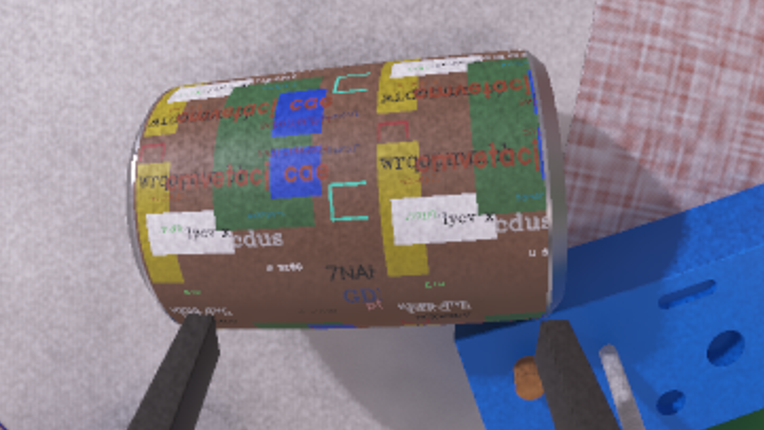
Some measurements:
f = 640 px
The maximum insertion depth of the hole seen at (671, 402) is 0.6 centimeters.
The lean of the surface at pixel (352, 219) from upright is 80 degrees.
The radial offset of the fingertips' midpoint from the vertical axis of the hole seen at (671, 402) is 10.0 centimeters.
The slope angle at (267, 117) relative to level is 51 degrees.
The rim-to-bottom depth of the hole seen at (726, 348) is 0.9 centimeters.
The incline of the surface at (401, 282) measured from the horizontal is 18 degrees.
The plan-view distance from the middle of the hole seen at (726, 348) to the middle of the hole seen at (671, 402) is 2.4 centimeters.
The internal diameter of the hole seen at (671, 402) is 1.0 centimeters.
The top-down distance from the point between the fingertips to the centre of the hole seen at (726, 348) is 10.5 centimeters.
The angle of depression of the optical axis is 70 degrees.
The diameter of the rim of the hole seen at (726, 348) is 1.3 centimeters.
